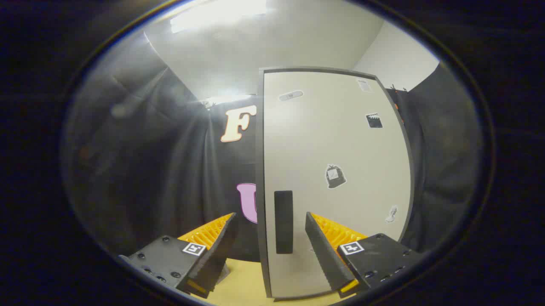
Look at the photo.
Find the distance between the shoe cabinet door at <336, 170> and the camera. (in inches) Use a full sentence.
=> Measured from the camera, the shoe cabinet door at <336, 170> is 9.2in away.
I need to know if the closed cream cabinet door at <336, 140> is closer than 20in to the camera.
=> Yes.
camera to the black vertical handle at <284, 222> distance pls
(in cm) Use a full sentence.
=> Seen from the camera, the black vertical handle at <284, 222> lies at a depth of 22.0cm.
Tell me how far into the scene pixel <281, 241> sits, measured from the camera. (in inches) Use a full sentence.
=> The z-distance from the camera to pixel <281, 241> is 8.3in.
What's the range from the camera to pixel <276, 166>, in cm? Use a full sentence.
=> From the lens, pixel <276, 166> is about 24.8cm away.
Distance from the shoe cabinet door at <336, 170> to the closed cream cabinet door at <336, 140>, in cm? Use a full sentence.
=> The distance separating the closed cream cabinet door at <336, 140> and the shoe cabinet door at <336, 170> is roughly 6.5cm.
